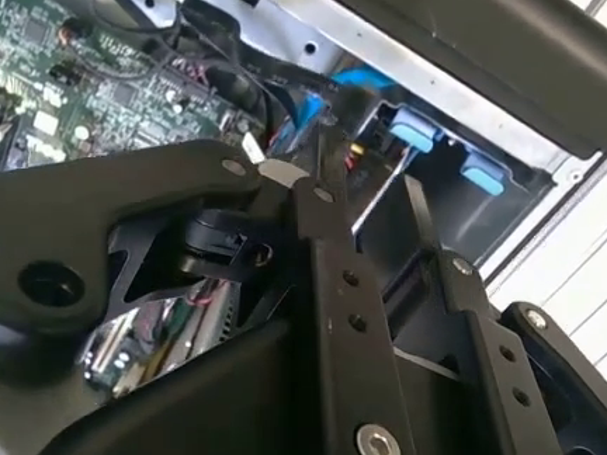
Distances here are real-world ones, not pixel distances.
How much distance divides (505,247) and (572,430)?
117 millimetres

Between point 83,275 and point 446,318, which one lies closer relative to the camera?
point 83,275

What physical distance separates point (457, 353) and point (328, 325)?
0.029m

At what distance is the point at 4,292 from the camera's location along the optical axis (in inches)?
2.63

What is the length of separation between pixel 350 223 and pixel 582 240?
1.068 feet

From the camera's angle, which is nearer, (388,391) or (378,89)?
(388,391)

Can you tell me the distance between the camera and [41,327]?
67mm

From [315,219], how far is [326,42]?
156mm

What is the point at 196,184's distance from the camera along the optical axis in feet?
0.331

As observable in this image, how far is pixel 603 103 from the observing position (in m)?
0.173

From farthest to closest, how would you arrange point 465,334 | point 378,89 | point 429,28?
1. point 378,89
2. point 429,28
3. point 465,334

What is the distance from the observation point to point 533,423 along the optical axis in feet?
0.261

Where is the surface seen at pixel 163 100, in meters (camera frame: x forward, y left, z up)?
(0.347, 0.086, 0.079)

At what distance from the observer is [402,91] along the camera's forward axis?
19.6 centimetres

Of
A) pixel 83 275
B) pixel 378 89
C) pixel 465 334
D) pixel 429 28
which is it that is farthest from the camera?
pixel 378 89

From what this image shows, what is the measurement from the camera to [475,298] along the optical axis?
112 millimetres

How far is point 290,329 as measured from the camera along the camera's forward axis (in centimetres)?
8.8

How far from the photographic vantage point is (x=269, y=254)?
111 millimetres

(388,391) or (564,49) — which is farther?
(564,49)

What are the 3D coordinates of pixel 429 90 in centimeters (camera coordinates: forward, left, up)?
(17.7, -4.1, 4.5)

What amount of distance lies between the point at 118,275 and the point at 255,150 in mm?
214

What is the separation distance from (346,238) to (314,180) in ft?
0.068

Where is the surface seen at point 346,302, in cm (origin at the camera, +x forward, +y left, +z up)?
(8.8, -0.7, -1.2)
